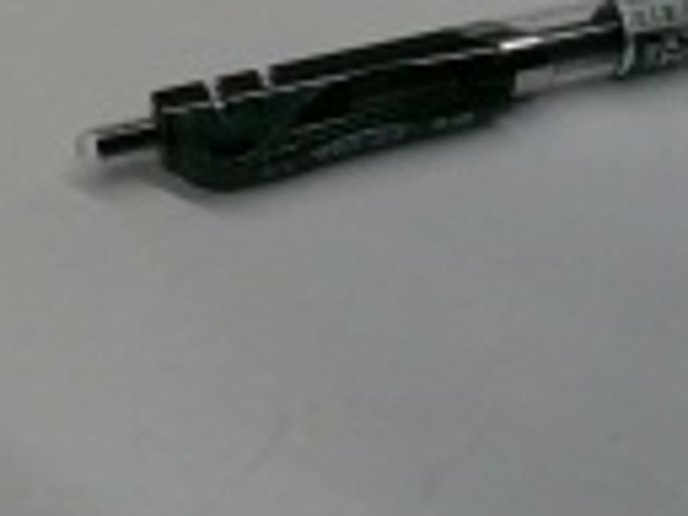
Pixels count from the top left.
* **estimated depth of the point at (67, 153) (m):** 0.172
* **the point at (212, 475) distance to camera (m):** 0.139
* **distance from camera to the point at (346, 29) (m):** 0.191
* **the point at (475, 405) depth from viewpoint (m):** 0.147
